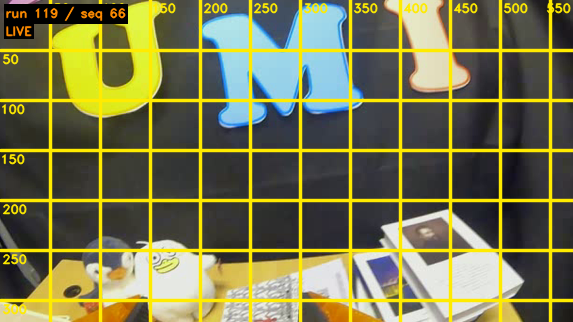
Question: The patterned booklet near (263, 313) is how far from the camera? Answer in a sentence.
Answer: From the viewpoint of this photo, the patterned booklet near (263, 313) is 0.468 meters away.

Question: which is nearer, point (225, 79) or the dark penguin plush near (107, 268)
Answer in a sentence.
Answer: Of the dark penguin plush near (107, 268) and point (225, 79), the one nearer the lens is the dark penguin plush near (107, 268).

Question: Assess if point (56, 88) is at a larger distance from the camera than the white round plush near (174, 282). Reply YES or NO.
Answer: YES

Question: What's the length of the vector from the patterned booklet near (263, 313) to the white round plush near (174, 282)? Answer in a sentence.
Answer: Between the patterned booklet near (263, 313) and the white round plush near (174, 282), the distance is 0.172 meters.

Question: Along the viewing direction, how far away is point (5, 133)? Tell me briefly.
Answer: The range from the camera to point (5, 133) is 0.660 meters.

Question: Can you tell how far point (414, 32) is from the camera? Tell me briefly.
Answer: In camera coordinates, point (414, 32) has a depth of 0.644 meters.

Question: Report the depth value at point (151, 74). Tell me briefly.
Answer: Along the camera's viewing axis, point (151, 74) is 0.658 meters out.

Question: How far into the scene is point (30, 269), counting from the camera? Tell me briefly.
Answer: From the lens, point (30, 269) is about 0.870 meters away.

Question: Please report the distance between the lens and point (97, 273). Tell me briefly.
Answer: The range from the camera to point (97, 273) is 0.439 meters.

